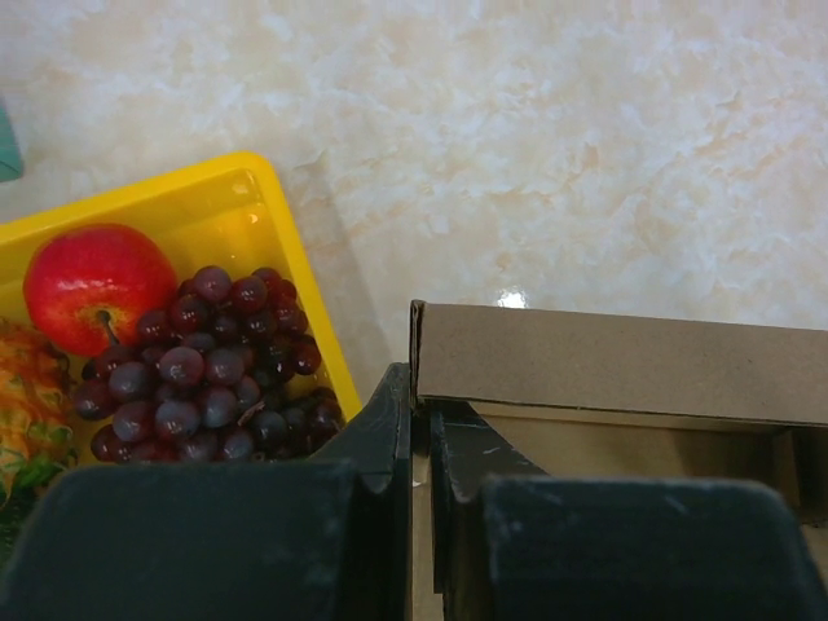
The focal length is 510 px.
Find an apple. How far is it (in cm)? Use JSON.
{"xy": [97, 285], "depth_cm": 26.5}
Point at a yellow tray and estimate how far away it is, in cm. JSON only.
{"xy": [278, 214], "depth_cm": 30.3}
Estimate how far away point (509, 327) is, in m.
0.111
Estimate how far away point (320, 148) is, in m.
0.371
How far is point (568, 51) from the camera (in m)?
0.404
